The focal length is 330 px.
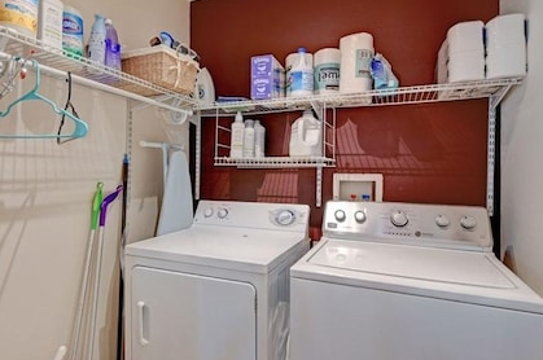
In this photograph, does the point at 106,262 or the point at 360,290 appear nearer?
the point at 360,290

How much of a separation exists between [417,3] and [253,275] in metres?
1.72

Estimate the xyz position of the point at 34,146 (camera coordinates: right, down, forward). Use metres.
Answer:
(-0.99, -0.14, 1.30)

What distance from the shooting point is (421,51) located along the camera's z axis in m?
1.90

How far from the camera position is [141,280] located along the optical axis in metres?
1.50

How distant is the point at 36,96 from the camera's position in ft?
3.34

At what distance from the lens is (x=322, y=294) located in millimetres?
1209

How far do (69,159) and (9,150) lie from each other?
26 centimetres

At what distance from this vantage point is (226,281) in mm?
1365

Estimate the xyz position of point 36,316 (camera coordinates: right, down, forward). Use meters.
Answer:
(-0.98, 0.57, 1.31)

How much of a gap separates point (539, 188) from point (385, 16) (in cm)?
123

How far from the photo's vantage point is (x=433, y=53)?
188cm

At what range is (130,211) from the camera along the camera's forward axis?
1.77 meters

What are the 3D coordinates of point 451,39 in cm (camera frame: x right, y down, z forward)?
(80, -63, 155)

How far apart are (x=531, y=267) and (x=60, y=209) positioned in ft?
6.41

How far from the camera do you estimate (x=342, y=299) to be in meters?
1.18

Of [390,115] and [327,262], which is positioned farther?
[390,115]

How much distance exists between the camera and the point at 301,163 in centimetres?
205

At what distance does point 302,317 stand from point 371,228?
0.69m

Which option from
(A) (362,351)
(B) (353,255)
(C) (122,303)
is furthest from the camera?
(C) (122,303)

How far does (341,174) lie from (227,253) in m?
0.91

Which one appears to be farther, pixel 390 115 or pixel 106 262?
pixel 390 115

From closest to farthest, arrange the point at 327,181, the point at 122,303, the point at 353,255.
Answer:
the point at 353,255 → the point at 122,303 → the point at 327,181
